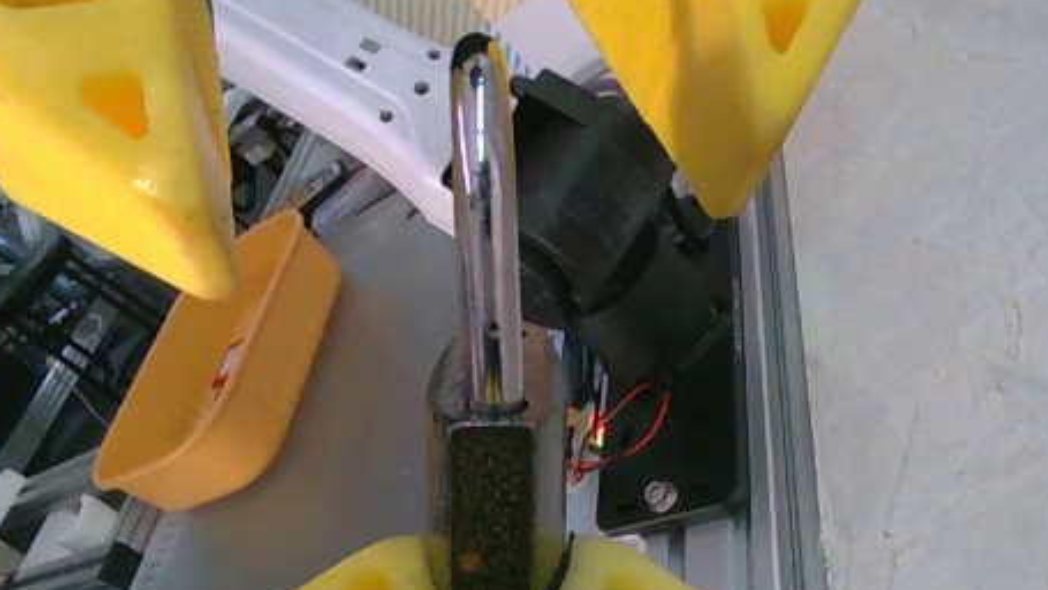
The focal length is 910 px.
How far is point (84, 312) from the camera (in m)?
3.304
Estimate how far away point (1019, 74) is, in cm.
41.4
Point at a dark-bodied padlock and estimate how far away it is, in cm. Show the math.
Location: (496, 392)
Edge pixels: (431, 384), (565, 384)
Size in pixels = 565 - 431 = 134 px
True size ~ 1.1 cm
Distance = focal length * true size / size in pixels = 910 * 1.1 / 134 = 7.5 cm
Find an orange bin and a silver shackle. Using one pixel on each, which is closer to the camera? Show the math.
Orange bin: at (249, 369), depth ~ 63.1 cm
Silver shackle: at (484, 197), depth ~ 7.5 cm
Comparison: 7.5 < 63.1
Closer to the camera: silver shackle
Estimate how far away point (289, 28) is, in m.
0.384
